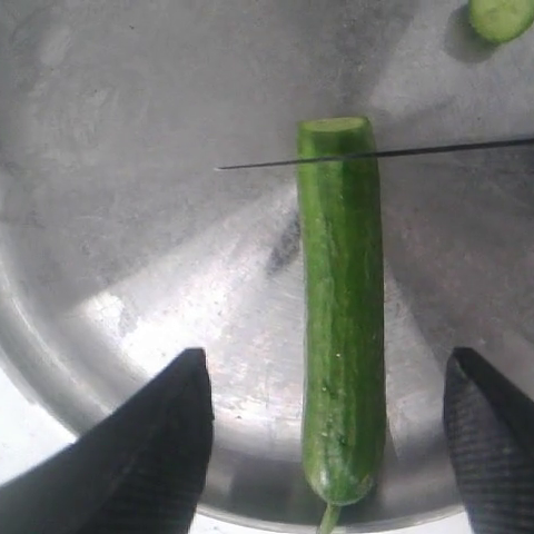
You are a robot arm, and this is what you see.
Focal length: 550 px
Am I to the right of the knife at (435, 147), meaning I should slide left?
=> No.
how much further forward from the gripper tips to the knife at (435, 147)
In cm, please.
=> 9.3 cm.
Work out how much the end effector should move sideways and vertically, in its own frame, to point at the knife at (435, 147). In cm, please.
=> 3.9 cm to the right / 3.5 cm up.
